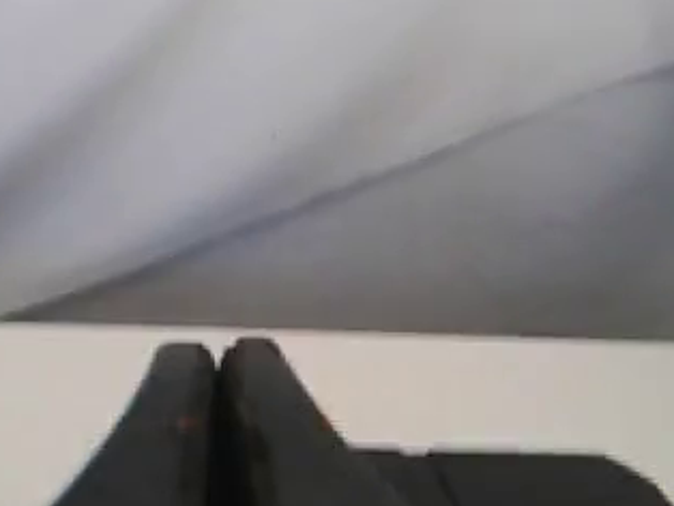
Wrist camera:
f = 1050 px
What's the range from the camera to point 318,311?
roughly 104.3 cm
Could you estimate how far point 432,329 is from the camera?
roughly 108.5 cm
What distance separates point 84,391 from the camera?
roughly 62.6 cm
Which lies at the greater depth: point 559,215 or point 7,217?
point 559,215
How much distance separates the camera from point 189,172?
roughly 94.4 cm
